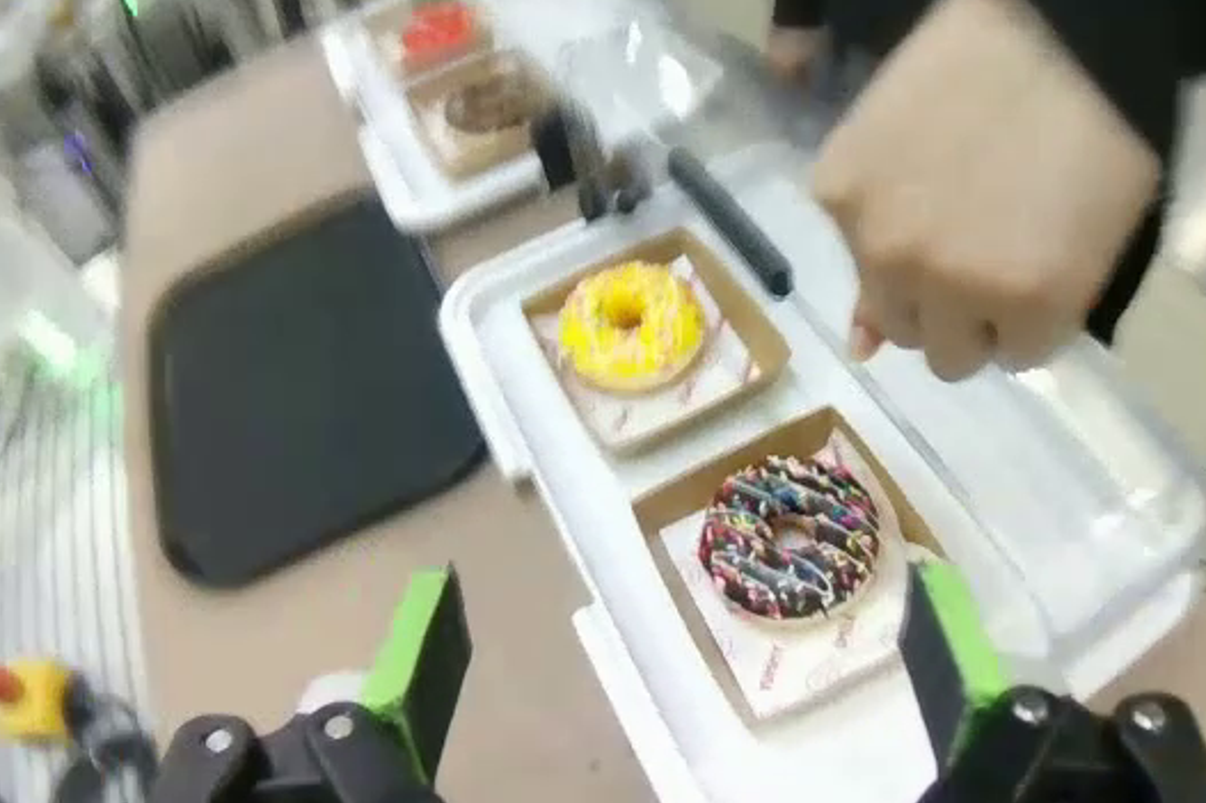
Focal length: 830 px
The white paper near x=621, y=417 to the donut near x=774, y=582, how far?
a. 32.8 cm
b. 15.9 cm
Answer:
b.
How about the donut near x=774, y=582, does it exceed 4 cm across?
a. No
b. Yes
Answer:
b.
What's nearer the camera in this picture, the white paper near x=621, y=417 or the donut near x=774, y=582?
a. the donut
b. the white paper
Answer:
a.
